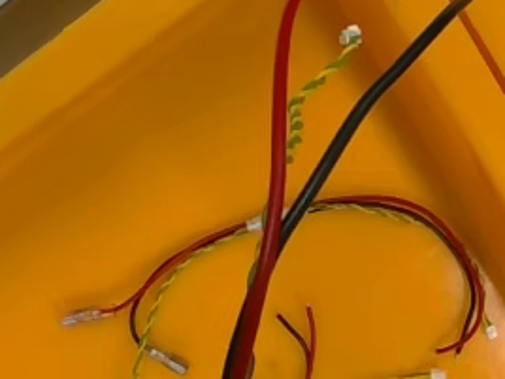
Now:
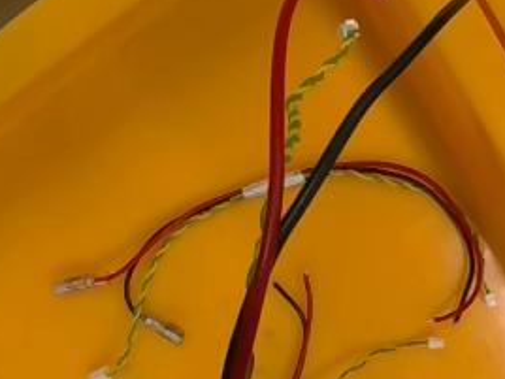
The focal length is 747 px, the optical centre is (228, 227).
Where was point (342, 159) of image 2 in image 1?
[344, 193]
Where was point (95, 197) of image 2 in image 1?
[101, 229]
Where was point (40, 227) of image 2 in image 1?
[47, 258]
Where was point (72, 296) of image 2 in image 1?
[78, 328]
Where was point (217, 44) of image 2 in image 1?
[222, 81]
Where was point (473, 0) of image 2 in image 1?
[471, 42]
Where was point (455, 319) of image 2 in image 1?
[456, 351]
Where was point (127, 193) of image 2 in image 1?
[133, 225]
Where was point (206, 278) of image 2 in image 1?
[210, 309]
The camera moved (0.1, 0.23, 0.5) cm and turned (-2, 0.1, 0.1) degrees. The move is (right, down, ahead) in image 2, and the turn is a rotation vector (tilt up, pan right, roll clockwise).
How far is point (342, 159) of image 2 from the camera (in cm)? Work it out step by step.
In image 1: (344, 193)
Lens distortion: small
Without the rotation = (344, 193) rotated by (2, -0.1, -0.1) degrees = (343, 167)
Parallax in y = 167 - 159 = 8 px, too small to triangulate
Estimated depth ~ 27.9 cm
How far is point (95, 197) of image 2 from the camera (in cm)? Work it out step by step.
In image 1: (101, 229)
Lens distortion: small
Without the rotation = (101, 229) rotated by (2, -0.1, -0.1) degrees = (100, 203)
Parallax in y = 203 - 197 = 6 px, too small to triangulate
Estimated depth ~ 28.6 cm
